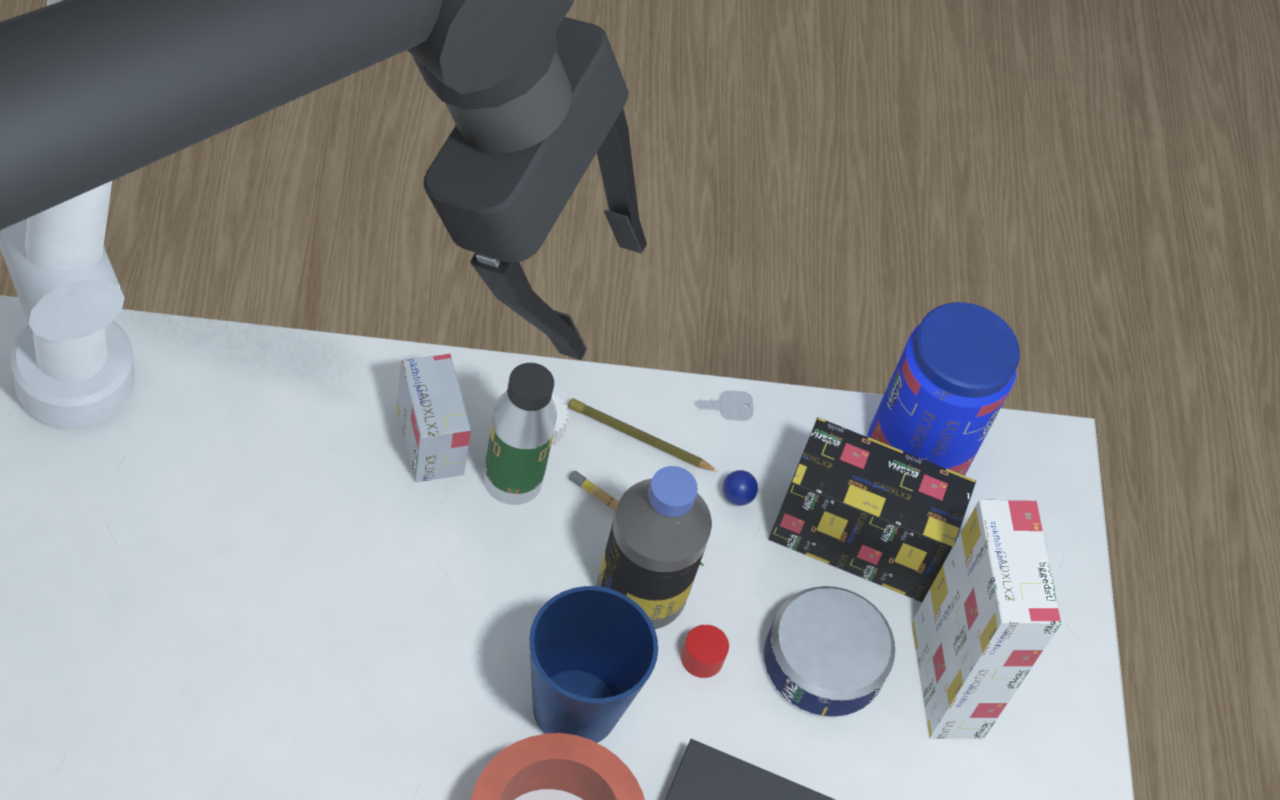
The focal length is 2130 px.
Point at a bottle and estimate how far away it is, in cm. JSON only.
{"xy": [521, 435], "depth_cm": 141.6}
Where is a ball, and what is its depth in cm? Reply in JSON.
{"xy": [740, 487], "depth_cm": 149.7}
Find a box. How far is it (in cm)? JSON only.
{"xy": [985, 619], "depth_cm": 132.7}
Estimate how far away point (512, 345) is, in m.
2.422
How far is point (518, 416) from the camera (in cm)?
140.8
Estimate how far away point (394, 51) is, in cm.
88.0
